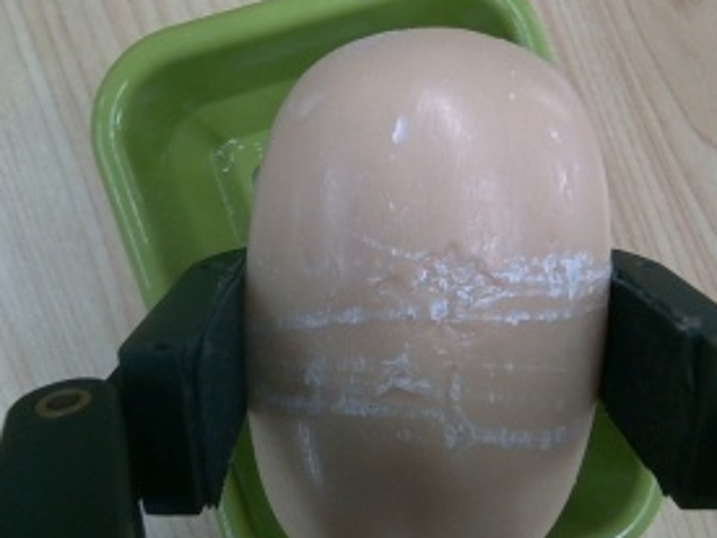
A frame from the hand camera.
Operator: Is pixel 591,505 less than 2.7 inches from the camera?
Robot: Nope.
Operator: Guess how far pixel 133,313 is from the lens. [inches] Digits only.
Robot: 5.6
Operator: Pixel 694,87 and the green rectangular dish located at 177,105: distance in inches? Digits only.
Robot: 5.3
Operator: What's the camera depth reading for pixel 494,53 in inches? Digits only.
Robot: 3.3
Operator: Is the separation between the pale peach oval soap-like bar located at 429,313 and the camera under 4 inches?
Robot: Yep.
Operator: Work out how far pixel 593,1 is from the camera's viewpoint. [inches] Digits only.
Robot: 5.9
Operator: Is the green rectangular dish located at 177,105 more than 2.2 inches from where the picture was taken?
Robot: Yep.
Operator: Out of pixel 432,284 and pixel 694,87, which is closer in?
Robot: pixel 432,284
